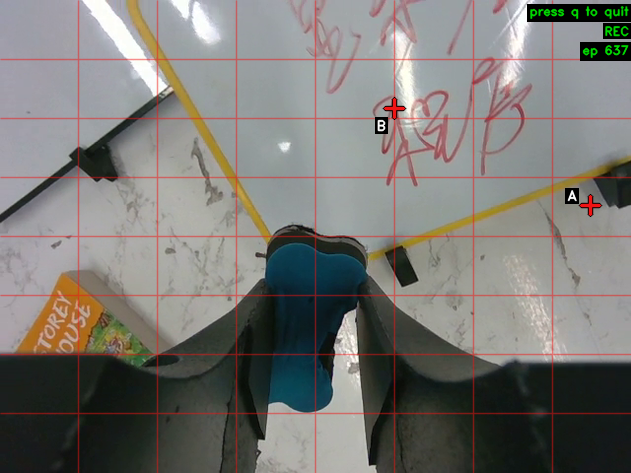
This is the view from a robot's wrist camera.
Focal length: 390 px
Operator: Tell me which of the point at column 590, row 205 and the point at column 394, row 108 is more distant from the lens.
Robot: The point at column 590, row 205
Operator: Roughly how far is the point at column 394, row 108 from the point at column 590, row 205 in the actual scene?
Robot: 16.3 cm
